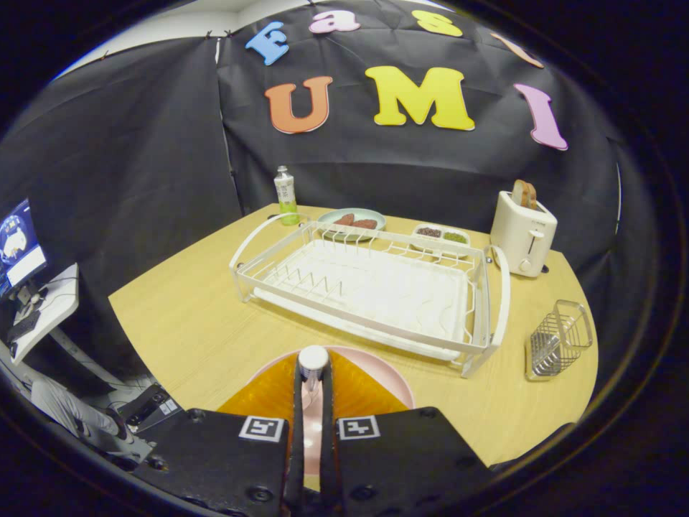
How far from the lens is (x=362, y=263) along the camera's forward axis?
0.483 meters

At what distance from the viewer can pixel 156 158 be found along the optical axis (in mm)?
573

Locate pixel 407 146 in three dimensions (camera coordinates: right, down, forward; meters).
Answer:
(0.220, -0.422, 0.658)

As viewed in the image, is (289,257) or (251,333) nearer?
(251,333)

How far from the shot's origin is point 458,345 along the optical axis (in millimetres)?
226

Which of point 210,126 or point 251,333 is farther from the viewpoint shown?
point 210,126

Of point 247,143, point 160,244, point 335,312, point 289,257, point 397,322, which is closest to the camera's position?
point 335,312

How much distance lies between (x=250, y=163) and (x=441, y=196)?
0.808m

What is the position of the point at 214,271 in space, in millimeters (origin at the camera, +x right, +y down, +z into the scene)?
(-307, 33, 487)

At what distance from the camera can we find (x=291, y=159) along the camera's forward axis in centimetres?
82.7

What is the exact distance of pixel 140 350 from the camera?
250 millimetres

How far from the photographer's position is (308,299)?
0.300 metres

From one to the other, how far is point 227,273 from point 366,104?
0.743 metres

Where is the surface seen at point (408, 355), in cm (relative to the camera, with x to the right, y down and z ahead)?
(9.4, 15.3, 28.7)

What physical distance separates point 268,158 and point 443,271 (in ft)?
2.740

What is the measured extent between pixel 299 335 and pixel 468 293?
0.320 m

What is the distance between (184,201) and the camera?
755 mm

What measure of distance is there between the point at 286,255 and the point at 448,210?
0.568 m

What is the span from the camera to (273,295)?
36.5cm

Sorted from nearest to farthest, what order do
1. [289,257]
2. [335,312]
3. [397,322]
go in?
[335,312], [397,322], [289,257]

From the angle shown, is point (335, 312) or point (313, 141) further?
point (313, 141)

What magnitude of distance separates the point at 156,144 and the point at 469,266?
1.117m

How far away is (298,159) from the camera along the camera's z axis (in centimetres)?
81.8
